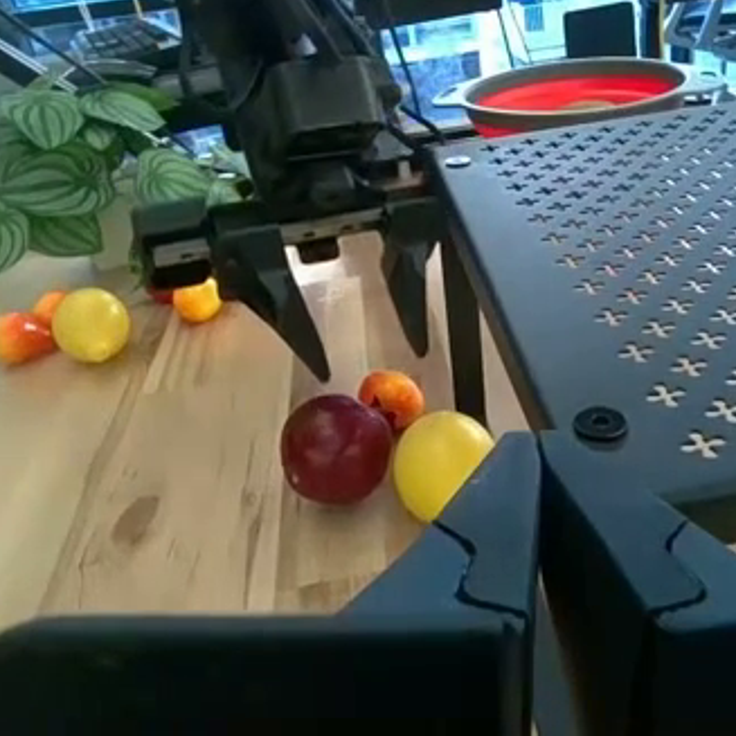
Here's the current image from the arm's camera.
Query: Would the lemon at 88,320 take up more of the picture if it were relocated to the dark red apple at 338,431's position?
a) yes
b) no
Result: a
Query: Loading items starting from the right side of the image, is the tiny orange fruit at 199,307 loaded before or after the lemon?
a) after
b) before
Result: b
Query: Pushing the tiny orange fruit at 199,307 from its left side in the image, would it travel toward the edge or the middle of the photo?
a) the middle
b) the edge
Result: a
Query: In a y-up frame laid over the photo, is the y component of the offset vector from the lemon toward the dark red apple positive or negative?
a) positive
b) negative
Result: b
Query: Were the wrist camera rolled upside down about its lens axis, would the dark red apple show up to the left or right of the lemon?
a) left
b) right
Result: a
Query: Moving at the same steady speed straight from the camera, which could the gripper reach first, the dark red apple or the lemon?
a) the lemon
b) the dark red apple
Result: b
